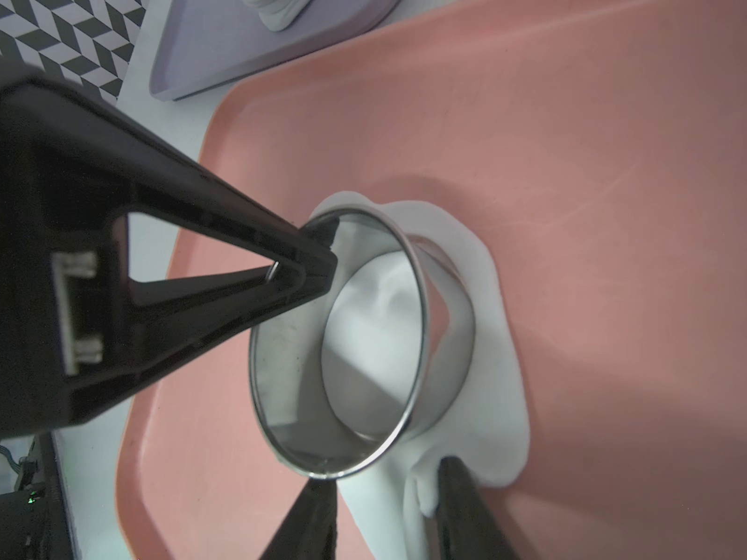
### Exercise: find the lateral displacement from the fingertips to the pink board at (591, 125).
right 2.4 inches

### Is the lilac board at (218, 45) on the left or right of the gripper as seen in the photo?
left

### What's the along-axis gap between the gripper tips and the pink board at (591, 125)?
1.5 inches

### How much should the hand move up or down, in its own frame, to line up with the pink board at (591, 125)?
up 3.4 inches

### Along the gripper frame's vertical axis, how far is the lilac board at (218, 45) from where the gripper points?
up 5.4 inches

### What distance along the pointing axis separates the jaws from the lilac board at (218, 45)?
9.2 inches

